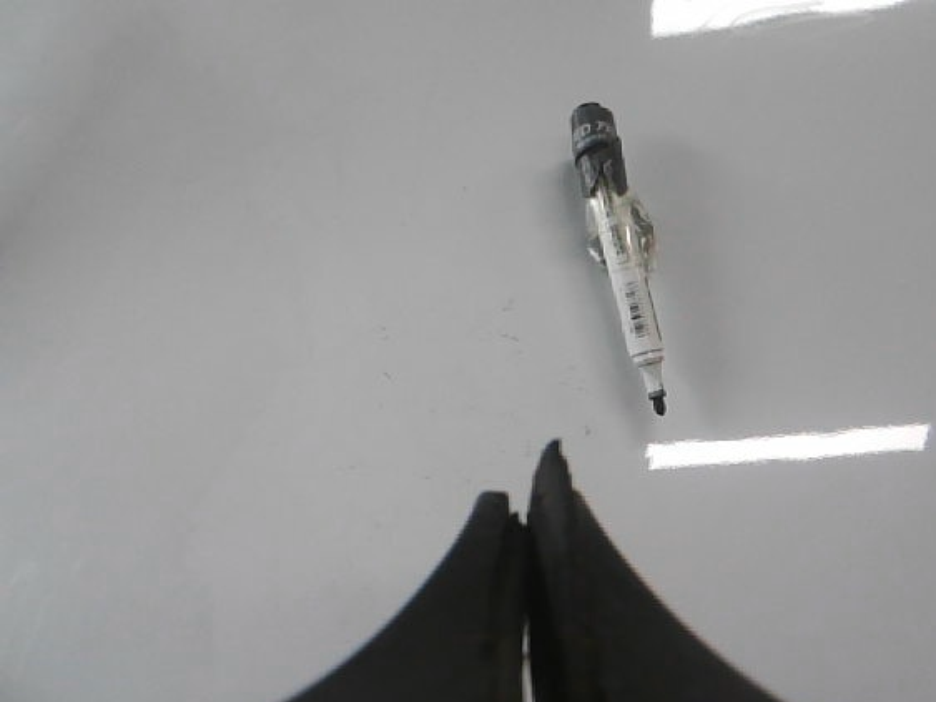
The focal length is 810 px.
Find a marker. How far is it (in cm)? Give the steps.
Pixel: (619, 223)
Edges: (599, 263), (654, 254)
Apparent span = sqrt((654 - 599)^2 + (263 - 254)^2) = 56 px
Real span: about 2.6 cm
Distance from the camera = focal length * real span / apparent span = 810 * 2.6 / 56 = 37.6 cm
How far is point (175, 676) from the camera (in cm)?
34.5
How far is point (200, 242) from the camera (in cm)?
38.1
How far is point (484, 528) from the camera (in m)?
0.108
